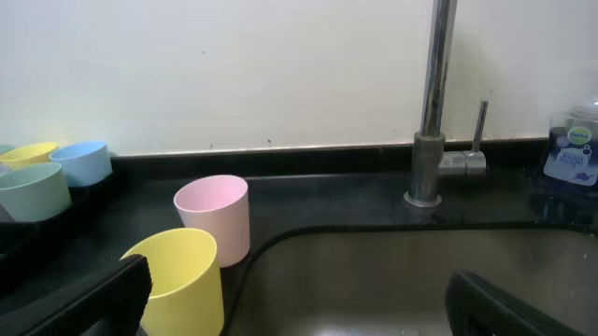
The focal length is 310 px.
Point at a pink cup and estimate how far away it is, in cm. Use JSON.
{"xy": [210, 200], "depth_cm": 34.9}
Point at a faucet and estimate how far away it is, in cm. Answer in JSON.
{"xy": [434, 162], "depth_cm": 39.7}
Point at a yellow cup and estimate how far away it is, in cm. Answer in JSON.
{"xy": [183, 312], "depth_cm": 20.8}
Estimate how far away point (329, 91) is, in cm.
47.0
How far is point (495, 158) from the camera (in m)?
0.494
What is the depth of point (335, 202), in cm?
43.7
